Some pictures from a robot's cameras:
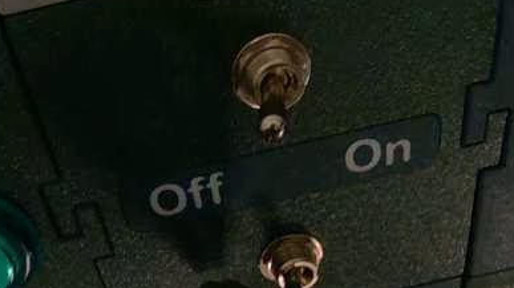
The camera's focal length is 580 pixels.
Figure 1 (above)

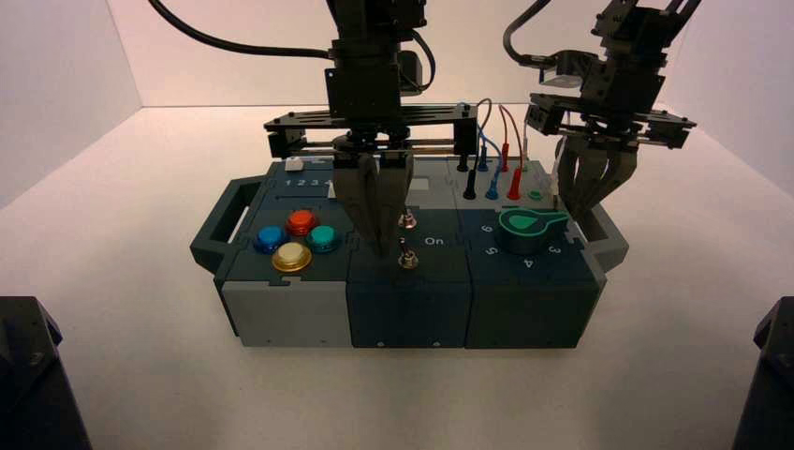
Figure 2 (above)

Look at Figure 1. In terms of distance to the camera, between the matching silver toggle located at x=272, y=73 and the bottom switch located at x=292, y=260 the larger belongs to the bottom switch.
